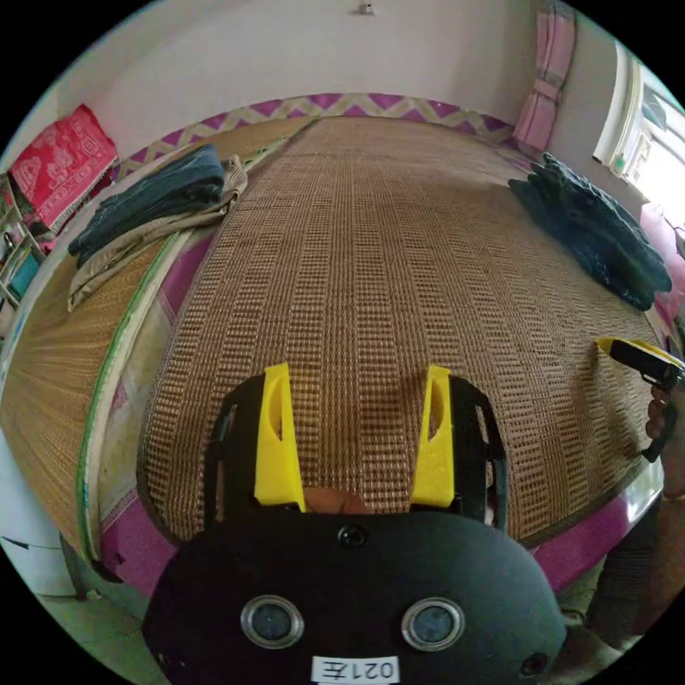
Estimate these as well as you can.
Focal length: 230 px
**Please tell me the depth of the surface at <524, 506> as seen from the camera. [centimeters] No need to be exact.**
~10 centimeters

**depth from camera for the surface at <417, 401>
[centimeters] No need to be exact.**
~15 centimeters

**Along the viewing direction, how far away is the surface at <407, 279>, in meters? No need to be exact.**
~0.21 meters

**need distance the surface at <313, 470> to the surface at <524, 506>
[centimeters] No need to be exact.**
~15 centimeters

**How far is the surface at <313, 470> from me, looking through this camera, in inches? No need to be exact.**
~5 inches

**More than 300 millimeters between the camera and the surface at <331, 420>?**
No

